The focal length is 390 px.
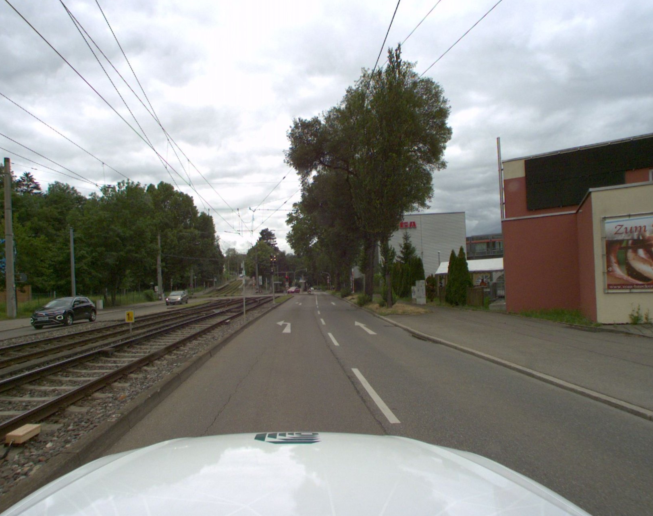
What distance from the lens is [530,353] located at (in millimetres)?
8790

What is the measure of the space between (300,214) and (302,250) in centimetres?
651

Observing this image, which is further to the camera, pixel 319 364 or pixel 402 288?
pixel 402 288

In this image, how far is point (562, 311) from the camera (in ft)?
51.4

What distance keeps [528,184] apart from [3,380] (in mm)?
20656

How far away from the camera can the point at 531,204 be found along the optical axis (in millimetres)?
19306

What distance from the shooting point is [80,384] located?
6.23m

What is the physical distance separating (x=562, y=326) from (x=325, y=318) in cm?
1008

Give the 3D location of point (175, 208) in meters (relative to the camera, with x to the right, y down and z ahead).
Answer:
(-29.35, -9.45, 72.95)

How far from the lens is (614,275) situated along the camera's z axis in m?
12.3

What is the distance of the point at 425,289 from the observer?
27.3 meters

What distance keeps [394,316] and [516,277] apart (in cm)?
538

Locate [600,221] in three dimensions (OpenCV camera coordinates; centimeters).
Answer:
(785, -99, 1252)

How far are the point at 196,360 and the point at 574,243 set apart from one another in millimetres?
15392

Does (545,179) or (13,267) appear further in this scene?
(13,267)

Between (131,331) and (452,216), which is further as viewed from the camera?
(452,216)

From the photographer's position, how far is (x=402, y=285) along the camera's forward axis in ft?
120

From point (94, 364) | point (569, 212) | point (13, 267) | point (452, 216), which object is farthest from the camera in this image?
point (452, 216)

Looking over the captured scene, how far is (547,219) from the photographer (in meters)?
16.9

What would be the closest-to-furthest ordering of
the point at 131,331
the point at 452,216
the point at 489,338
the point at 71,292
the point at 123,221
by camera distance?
the point at 489,338 → the point at 131,331 → the point at 71,292 → the point at 123,221 → the point at 452,216

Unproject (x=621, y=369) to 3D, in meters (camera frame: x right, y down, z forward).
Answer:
(4.92, 1.88, 7.15)

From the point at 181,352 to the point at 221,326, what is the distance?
6.35 metres

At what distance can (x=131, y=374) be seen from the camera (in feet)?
21.7
